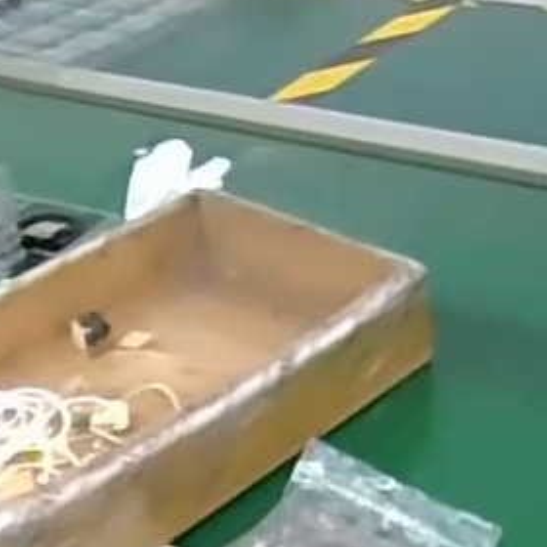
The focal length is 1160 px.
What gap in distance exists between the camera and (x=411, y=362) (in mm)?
616

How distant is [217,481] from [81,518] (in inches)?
2.85

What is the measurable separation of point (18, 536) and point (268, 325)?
0.915ft

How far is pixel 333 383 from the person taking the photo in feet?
1.869

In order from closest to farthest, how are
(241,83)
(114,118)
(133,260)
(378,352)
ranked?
1. (378,352)
2. (133,260)
3. (114,118)
4. (241,83)

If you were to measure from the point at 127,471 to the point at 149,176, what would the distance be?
0.415m

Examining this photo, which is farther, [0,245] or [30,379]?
[0,245]

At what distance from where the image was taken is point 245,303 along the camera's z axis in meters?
0.716

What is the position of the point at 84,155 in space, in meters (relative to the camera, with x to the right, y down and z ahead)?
(-0.179, -0.112, 1.102)

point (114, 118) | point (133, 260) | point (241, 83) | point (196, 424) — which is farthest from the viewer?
point (241, 83)

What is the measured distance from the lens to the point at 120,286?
685mm

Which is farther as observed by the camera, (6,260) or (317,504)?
(6,260)

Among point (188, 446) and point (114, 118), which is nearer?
point (188, 446)

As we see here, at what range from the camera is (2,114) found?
43.44 inches

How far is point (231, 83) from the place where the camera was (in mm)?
1349

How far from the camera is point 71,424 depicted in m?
0.573

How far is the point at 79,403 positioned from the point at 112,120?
577mm

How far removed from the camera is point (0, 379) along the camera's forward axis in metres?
0.638

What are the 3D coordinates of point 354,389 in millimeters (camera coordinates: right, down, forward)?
(41, 58, 584)

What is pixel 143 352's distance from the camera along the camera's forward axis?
63.7 centimetres

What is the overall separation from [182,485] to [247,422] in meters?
0.041

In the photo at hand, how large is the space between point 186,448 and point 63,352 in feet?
0.567

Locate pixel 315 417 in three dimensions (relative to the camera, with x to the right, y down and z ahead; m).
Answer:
(0.020, 0.070, 0.567)
